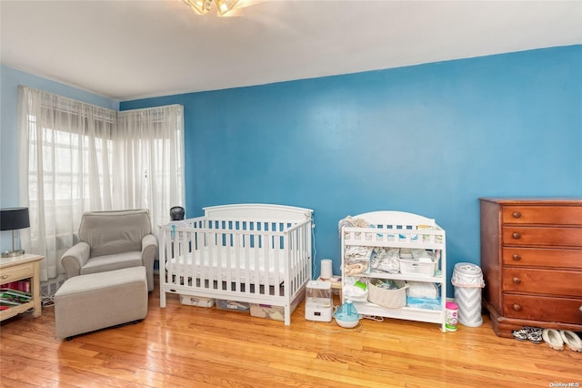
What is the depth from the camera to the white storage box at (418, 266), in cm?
235.7
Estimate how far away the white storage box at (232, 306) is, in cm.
271.9
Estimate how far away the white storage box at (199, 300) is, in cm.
281.1
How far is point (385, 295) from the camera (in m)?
2.355
